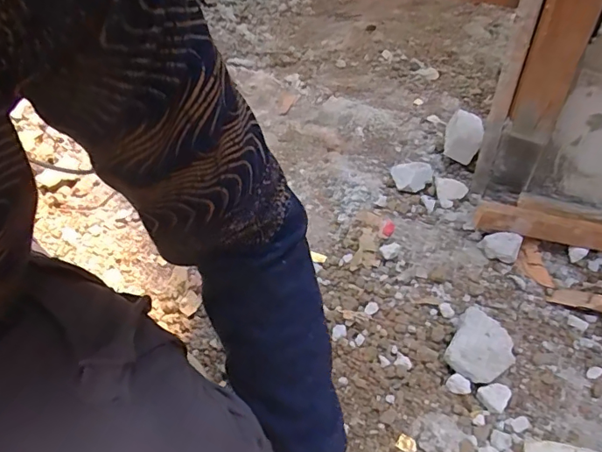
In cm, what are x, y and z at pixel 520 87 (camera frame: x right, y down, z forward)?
(27.2, -17.2, 62.0)

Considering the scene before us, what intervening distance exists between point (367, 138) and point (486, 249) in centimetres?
30.1

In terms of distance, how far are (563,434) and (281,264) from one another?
0.389 m

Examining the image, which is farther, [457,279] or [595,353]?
[457,279]

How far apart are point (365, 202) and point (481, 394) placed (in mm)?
320

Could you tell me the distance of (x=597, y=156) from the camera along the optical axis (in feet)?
2.121

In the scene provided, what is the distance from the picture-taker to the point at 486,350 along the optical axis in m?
0.553

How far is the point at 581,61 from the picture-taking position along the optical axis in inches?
22.16

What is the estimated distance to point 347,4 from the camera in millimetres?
1213

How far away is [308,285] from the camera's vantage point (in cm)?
36.9

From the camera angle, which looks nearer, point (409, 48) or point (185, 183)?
point (185, 183)

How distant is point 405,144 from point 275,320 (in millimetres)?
569

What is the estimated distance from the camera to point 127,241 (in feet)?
2.408

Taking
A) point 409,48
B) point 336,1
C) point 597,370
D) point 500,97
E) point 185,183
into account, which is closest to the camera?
point 185,183

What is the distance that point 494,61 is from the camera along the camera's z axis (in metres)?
1.050

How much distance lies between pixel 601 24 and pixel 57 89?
0.553 meters

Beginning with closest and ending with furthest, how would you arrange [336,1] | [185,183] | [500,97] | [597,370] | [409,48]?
[185,183] → [597,370] → [500,97] → [409,48] → [336,1]

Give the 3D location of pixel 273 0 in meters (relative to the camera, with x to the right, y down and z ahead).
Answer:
(-0.069, -0.561, 1.245)

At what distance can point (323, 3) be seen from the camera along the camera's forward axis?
1.234 meters

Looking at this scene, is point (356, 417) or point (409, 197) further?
point (409, 197)

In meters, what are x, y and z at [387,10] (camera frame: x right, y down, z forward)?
(0.206, -0.513, 1.193)

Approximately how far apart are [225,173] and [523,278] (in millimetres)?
482

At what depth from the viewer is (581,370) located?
56.2cm
